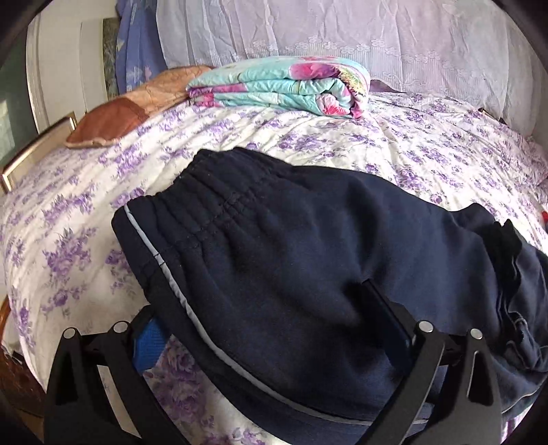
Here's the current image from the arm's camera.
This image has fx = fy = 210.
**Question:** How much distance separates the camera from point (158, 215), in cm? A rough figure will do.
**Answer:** 12 centimetres.

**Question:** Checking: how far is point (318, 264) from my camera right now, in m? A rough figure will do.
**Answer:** 0.10 metres.

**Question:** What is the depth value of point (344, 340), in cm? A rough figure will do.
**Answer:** 8 centimetres.

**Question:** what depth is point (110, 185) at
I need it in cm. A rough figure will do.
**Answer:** 21 centimetres.

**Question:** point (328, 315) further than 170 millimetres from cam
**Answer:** No.

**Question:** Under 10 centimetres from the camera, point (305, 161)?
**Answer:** No.

